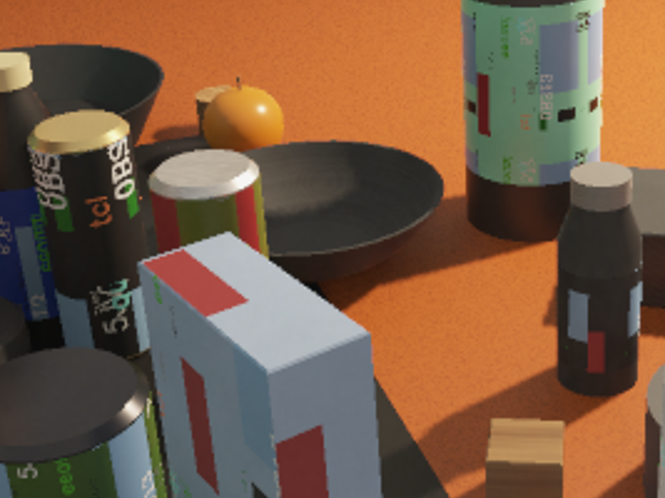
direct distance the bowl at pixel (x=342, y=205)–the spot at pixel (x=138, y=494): 0.401 m
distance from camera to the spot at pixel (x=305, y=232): 0.827 m
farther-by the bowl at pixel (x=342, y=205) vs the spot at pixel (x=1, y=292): 0.125 m
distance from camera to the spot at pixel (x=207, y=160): 0.610 m
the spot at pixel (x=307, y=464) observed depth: 0.384 m
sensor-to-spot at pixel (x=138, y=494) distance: 0.477 m
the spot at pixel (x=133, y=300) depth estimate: 0.691 m
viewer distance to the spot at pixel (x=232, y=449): 0.407 m
